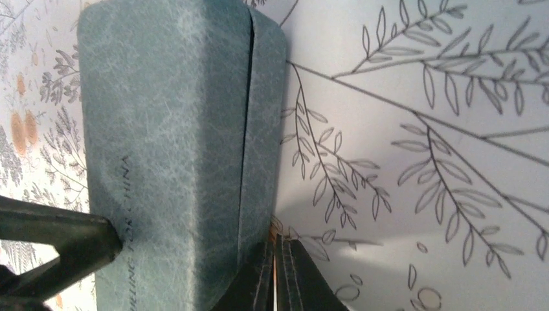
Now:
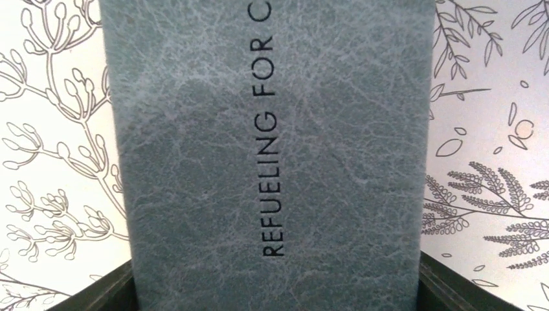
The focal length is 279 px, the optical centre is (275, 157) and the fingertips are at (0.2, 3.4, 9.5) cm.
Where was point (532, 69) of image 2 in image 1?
[430, 232]
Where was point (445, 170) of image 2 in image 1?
out of view
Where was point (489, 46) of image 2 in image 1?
[375, 201]
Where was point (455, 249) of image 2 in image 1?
out of view
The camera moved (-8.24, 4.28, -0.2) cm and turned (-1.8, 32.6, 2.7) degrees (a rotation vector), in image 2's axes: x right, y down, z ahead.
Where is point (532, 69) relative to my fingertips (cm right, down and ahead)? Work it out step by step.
In image 1: (430, 232)
Lens distortion: small
Without the rotation = (430, 232) rotated by (1.8, -32.6, -2.7) degrees = (260, 211)
Parallax in x = 260 - 532 = -272 px
Pixels from centre = 260 - 275 = -15 px
Depth = (focal length * move right - pixels from centre * move ahead) / parallax = (279 * (-8.24) - (-15) * (-0.2)) / (-272) = (-2298.96 - 3) / (-272) = -2301.96 / (-272) = 8.5 cm
Right of the camera = (x - centre x) * depth / focal length = (532 - 275) * 8.5 / 279 = 7.8 cm
Down from the camera = (y - centre y) * depth / focal length = (69 - 157) * 8.5 / 279 = -2.7 cm
Offset = (right, down, depth) - fingertips = (7.8, -2.7, 8.5) - (0.2, 3.4, 9.5) = (7.6, -6.1, -1.0) cm
Is that point where the fingertips would close? no
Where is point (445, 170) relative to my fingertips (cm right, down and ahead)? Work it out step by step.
In image 1: out of view, so can't triangulate
Depth by eye: about 9.0 cm
Right of the camera = (x - centre x) * depth / focal length = (445 - 275) * 9.0 / 279 = 5.5 cm
Down from the camera = (y - centre y) * depth / focal length = (170 - 157) * 9.0 / 279 = 0.4 cm
Offset = (right, down, depth) - fingertips = (5.5, 0.4, 9.0) - (0.2, 3.4, 9.5) = (5.3, -3.0, -0.5) cm
Is that point where the fingertips would close? no
